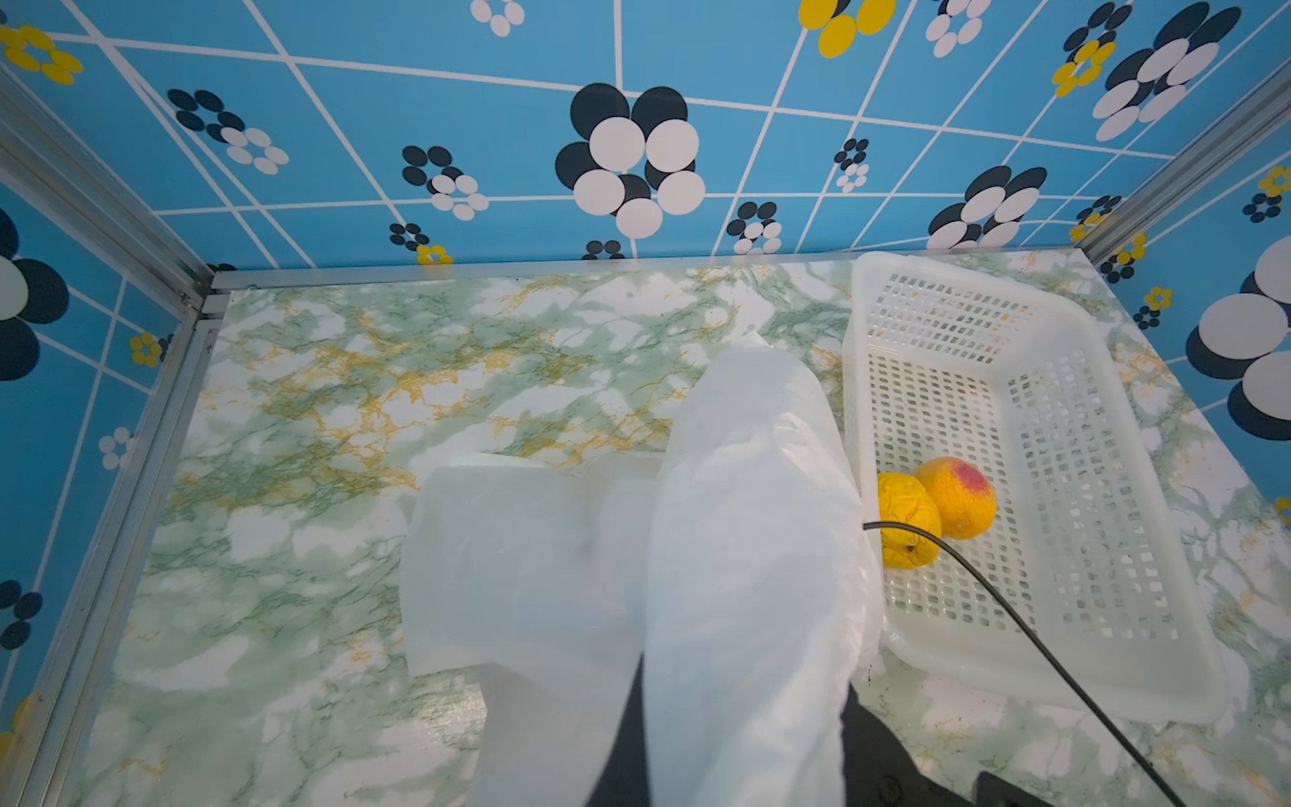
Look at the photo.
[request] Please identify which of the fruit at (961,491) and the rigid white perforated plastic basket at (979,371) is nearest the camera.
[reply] the fruit
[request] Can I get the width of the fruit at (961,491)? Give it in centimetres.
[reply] about 4.9 centimeters
